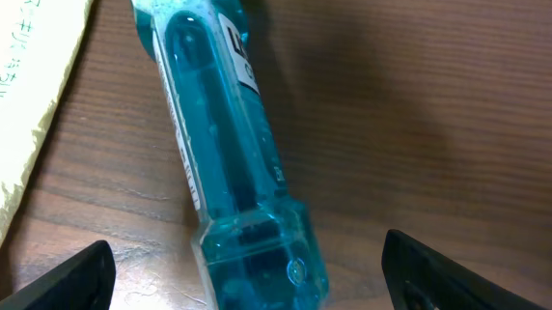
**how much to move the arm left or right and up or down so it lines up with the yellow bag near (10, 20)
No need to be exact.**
Left: 10 centimeters / up: 7 centimeters

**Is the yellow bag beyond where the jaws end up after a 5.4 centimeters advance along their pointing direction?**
Yes

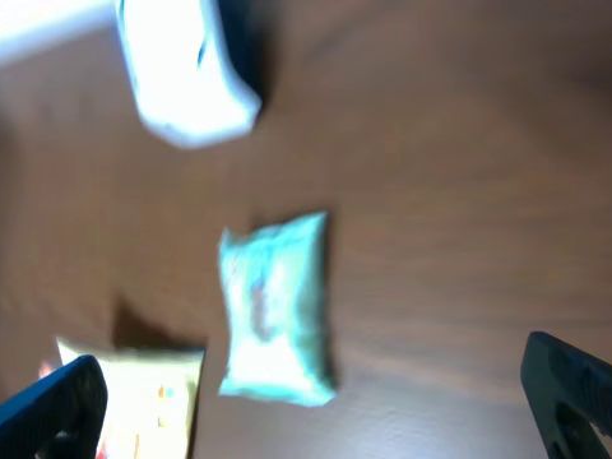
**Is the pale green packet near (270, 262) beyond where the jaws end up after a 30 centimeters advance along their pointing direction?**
No

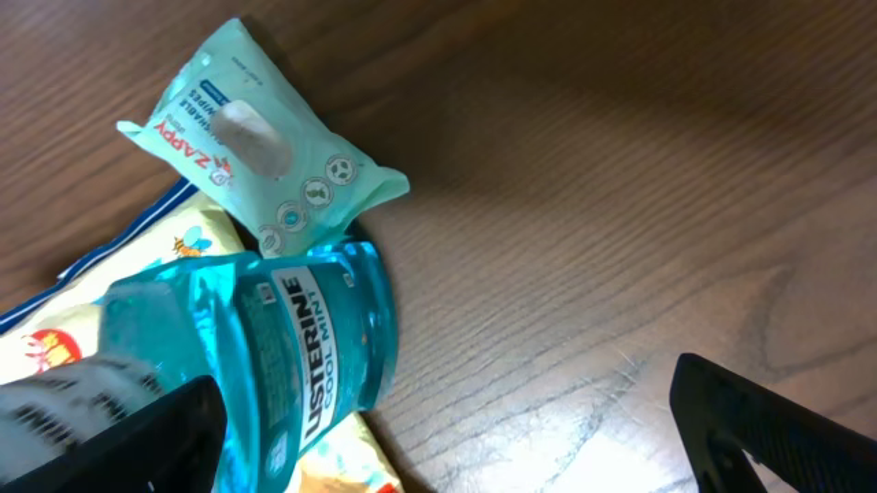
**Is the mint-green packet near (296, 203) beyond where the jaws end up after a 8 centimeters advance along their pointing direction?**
Yes

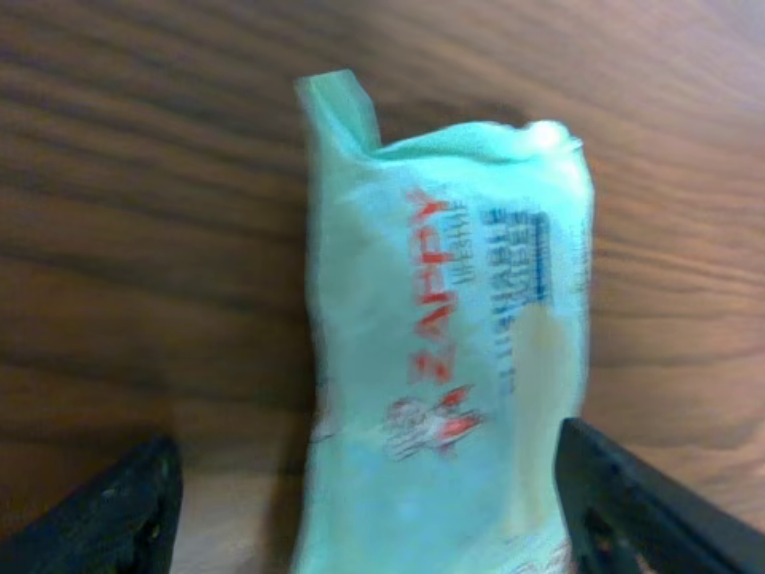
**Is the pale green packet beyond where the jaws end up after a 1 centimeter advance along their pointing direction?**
Yes

